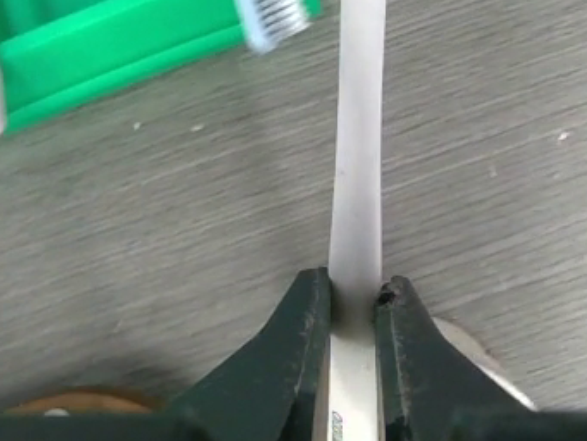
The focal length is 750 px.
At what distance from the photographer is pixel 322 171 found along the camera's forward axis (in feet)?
0.852

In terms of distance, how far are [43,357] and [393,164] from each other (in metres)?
0.144

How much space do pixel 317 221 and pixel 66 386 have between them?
110 mm

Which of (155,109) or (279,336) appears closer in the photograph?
(279,336)

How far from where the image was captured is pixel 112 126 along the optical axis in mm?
271

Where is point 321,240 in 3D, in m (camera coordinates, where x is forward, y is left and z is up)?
(0.261, -0.010, -0.007)

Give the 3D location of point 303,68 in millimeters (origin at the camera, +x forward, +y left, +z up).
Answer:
(259, -4, 53)

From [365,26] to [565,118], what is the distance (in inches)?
5.89

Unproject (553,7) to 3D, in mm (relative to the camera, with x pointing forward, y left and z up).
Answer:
(244, -89, 73)

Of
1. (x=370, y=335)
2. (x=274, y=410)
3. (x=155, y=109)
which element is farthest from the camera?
(x=155, y=109)

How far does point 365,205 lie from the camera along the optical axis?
0.447 feet

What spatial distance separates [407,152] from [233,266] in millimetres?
73

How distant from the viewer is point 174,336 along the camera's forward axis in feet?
0.892

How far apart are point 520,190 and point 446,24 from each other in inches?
2.45

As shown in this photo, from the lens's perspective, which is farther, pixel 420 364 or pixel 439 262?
pixel 439 262

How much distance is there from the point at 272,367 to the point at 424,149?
17.1cm

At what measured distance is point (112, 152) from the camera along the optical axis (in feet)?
0.891

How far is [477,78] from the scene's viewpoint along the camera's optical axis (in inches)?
9.83

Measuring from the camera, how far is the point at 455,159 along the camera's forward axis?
0.253 meters

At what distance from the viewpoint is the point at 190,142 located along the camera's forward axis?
0.876ft

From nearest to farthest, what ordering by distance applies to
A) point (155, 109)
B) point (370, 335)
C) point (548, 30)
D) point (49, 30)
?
point (370, 335), point (49, 30), point (548, 30), point (155, 109)

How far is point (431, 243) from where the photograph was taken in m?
0.255

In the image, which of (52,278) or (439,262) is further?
(52,278)
